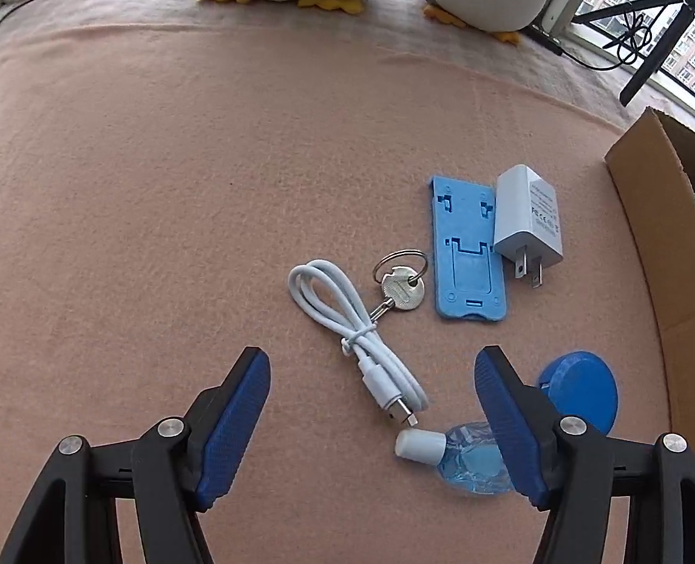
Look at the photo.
Query: How far apart are the point at x=671, y=339 and the point at x=88, y=211 in real space, point to point? Tell me briefly.
Result: roughly 33.8 cm
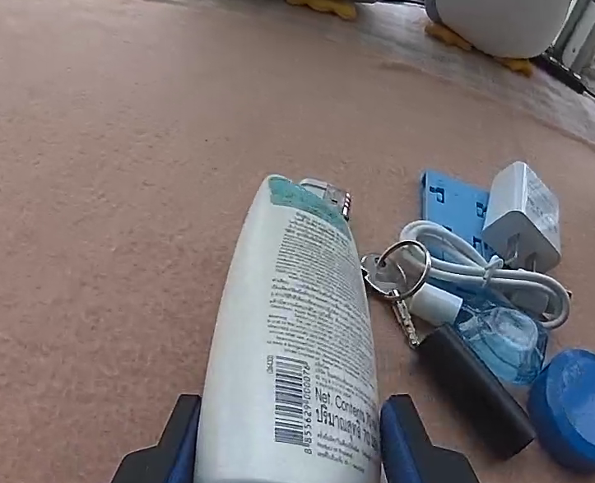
Query: How far apart are the point at x=176, y=173 and the point at x=201, y=276 in real space, point to point? Tell me briefly.
Result: roughly 5.4 cm
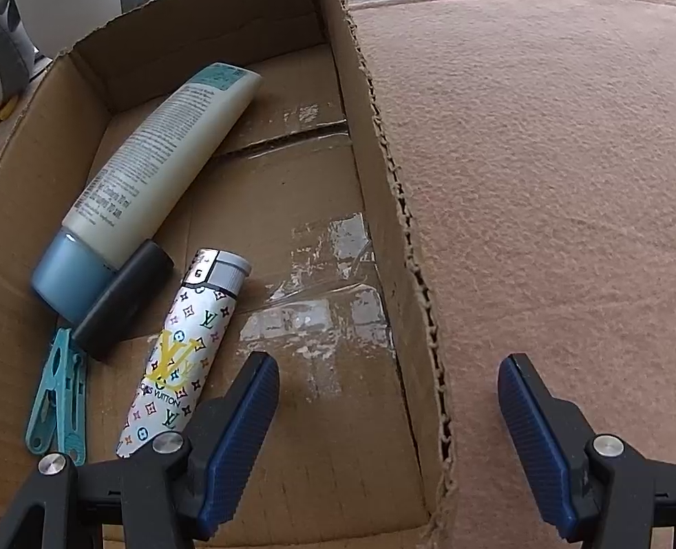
Query: How far apart are the point at x=153, y=336 and the point at x=426, y=51 in real space, point to point? Tell me briefly.
Result: roughly 19.3 cm
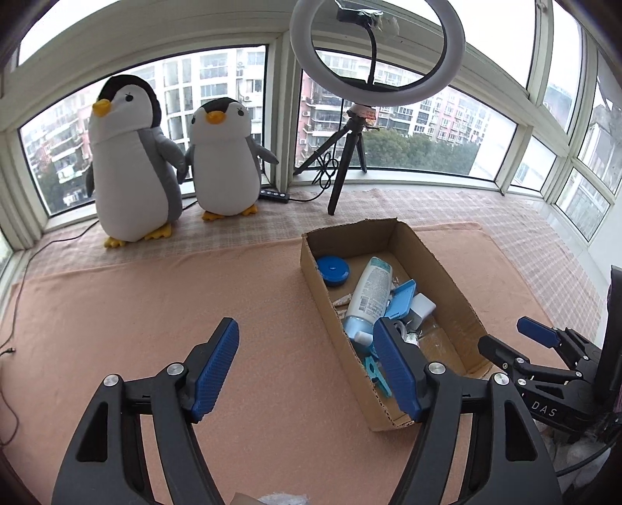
Query: How far apart are the point at x=346, y=255 and the point at x=325, y=245 in real space, point to point? Tell me briefly.
Result: roughly 4.4 cm
